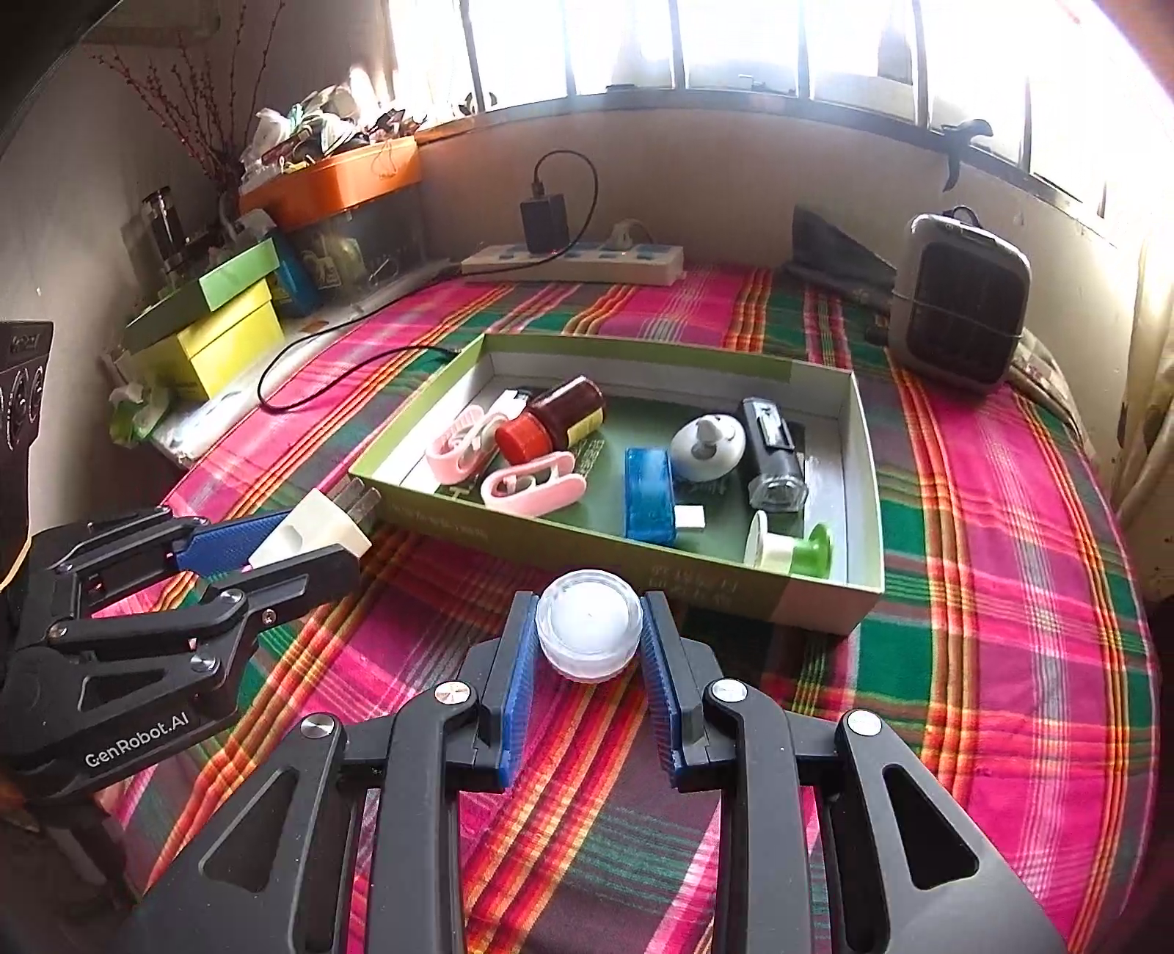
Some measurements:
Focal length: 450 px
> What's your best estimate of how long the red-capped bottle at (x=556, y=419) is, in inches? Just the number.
2.4
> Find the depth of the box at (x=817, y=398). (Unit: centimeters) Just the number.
23.9
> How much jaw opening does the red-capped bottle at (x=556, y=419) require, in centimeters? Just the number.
3.2
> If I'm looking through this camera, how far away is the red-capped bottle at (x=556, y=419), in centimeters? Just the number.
22.4
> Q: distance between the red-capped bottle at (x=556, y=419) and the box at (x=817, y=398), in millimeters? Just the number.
154
